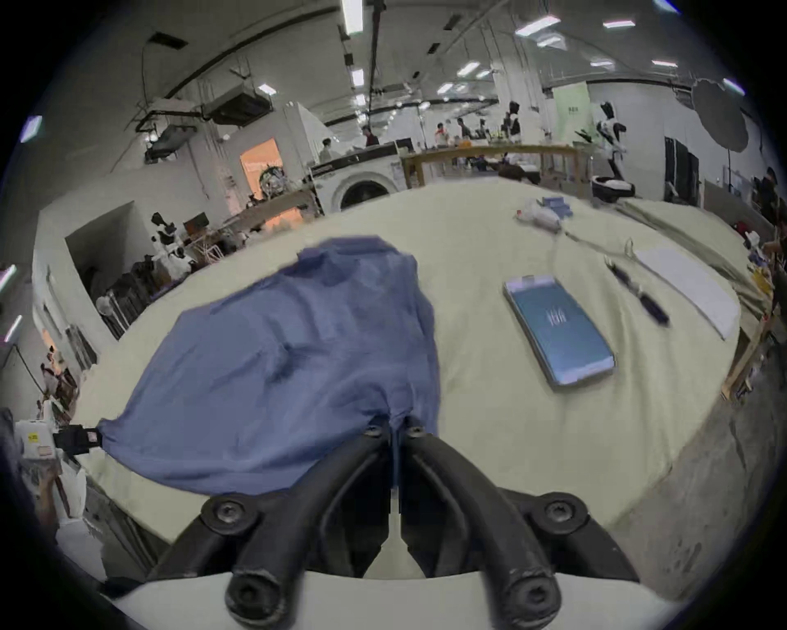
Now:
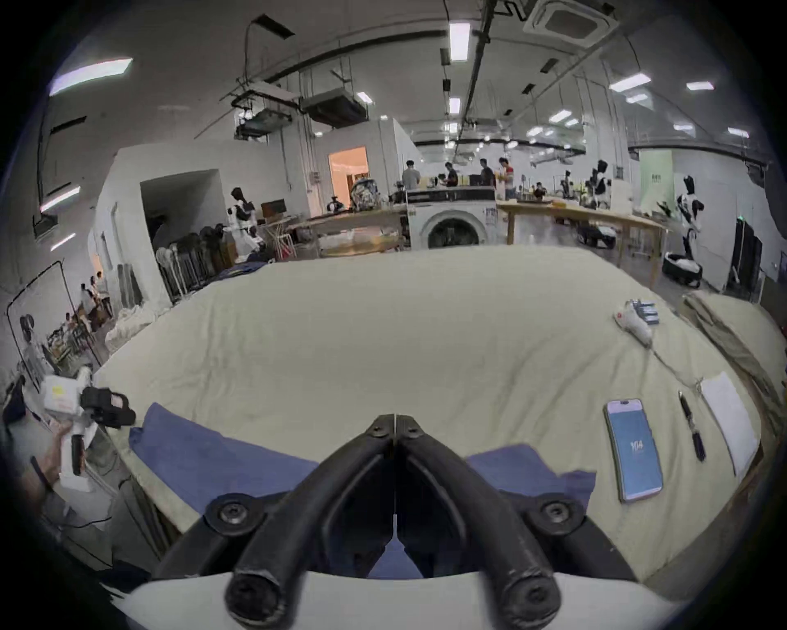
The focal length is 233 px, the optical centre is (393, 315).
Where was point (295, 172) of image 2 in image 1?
[209, 181]
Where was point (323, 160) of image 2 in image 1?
[235, 162]
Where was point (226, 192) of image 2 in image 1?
[147, 221]
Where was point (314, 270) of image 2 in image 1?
[230, 262]
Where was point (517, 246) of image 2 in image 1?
[424, 187]
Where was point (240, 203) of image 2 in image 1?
[162, 228]
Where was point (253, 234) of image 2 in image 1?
[182, 254]
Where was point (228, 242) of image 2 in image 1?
[160, 271]
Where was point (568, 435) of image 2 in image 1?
[460, 319]
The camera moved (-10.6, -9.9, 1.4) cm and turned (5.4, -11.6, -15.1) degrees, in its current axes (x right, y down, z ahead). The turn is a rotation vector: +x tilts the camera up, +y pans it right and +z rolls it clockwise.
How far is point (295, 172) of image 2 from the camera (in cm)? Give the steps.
In image 1: (209, 181)
Lens distortion: too large to triangulate
Depth by eye ≈ 515.4 cm
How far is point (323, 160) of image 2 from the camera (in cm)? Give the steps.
In image 1: (235, 162)
Lens distortion: too large to triangulate
Depth by eye ≈ 550.8 cm
